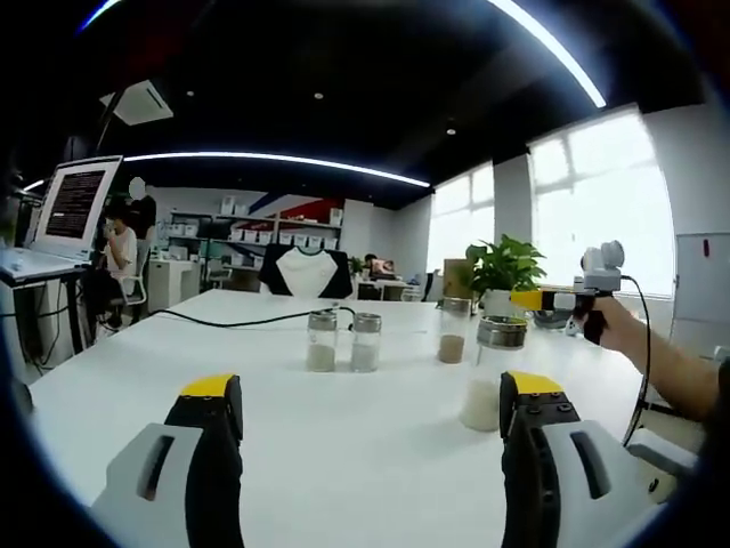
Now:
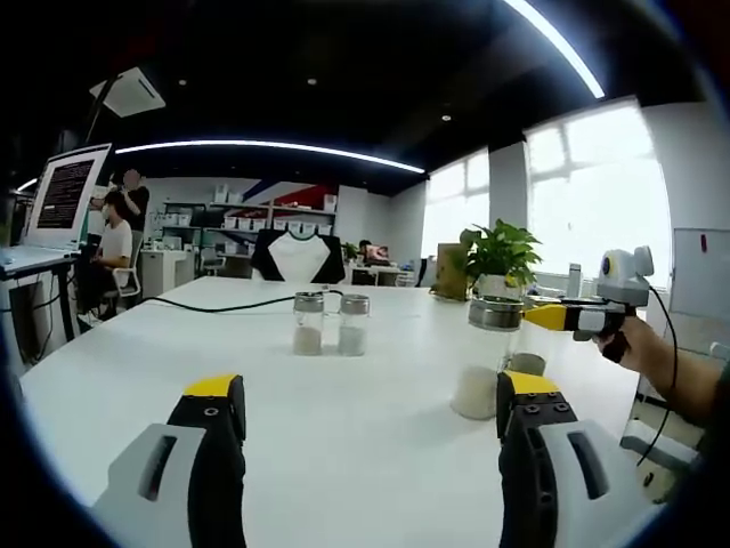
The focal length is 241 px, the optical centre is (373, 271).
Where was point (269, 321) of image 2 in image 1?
[281, 337]
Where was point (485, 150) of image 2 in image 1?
[489, 163]
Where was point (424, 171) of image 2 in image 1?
[429, 185]
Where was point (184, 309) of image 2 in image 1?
[194, 323]
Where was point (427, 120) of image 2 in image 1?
[431, 134]
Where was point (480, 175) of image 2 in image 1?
[485, 188]
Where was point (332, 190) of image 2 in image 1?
[338, 203]
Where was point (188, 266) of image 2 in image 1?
[194, 277]
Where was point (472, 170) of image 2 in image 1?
[477, 183]
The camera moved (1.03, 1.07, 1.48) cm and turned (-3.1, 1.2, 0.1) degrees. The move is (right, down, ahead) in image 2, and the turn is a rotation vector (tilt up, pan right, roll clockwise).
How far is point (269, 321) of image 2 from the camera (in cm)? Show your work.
Match in image 1: (281, 337)
Lens distortion: too large to triangulate
Depth by eye ≈ 46.2 cm
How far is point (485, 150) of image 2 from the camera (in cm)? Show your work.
Match in image 1: (489, 163)
Lens distortion: too large to triangulate
Depth by eye ≈ 284.2 cm
